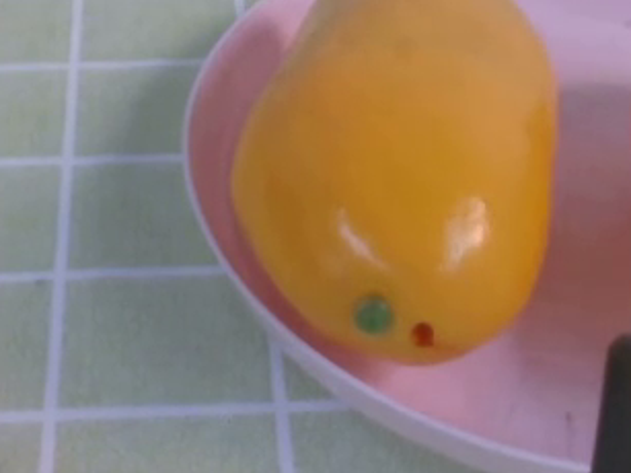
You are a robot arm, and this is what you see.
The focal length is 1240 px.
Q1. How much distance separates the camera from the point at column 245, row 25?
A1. 32.6 centimetres

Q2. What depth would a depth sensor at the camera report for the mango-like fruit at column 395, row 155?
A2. 23.2 centimetres

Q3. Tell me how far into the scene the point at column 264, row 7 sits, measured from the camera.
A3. 33.3 centimetres

